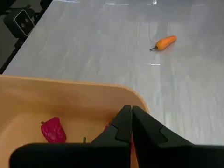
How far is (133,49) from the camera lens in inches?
11.70

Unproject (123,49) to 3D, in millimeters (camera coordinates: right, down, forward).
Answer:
(23, -67, 299)

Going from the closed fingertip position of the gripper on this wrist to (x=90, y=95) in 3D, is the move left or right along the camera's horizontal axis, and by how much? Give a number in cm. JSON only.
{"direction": "left", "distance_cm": 3.8}

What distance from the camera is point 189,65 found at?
264 mm

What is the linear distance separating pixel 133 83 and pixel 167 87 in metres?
0.055

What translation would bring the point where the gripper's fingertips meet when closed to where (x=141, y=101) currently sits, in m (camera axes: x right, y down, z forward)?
(0.013, -0.003, 0.032)

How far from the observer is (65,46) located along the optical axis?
12.52 inches

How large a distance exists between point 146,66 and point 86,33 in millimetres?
156

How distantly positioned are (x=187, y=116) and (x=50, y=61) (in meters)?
0.256

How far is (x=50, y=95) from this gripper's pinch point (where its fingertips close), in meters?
0.111

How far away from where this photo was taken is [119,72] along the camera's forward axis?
26.7cm

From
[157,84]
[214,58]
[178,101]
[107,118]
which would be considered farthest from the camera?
[214,58]

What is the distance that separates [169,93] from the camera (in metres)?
0.235

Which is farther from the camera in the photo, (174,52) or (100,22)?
(100,22)

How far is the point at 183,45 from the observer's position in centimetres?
29.3

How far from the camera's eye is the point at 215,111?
0.212m

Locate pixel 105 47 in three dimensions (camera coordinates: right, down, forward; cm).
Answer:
(-1.2, -7.4, 30.7)

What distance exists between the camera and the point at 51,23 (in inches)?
14.59

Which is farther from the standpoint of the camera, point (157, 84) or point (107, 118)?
point (157, 84)

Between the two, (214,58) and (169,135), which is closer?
(169,135)

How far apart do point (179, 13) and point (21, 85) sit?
36.4cm

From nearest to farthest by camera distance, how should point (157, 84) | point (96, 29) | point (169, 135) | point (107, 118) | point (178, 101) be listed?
1. point (169, 135)
2. point (107, 118)
3. point (178, 101)
4. point (157, 84)
5. point (96, 29)

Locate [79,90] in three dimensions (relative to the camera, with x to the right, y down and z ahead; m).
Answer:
(-0.035, 0.007, 0.164)

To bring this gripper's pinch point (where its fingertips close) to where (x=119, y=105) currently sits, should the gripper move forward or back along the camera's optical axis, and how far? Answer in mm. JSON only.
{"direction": "forward", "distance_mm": 62}

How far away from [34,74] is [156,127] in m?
0.267

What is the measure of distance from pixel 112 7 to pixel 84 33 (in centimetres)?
11.8

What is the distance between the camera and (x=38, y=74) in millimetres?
280
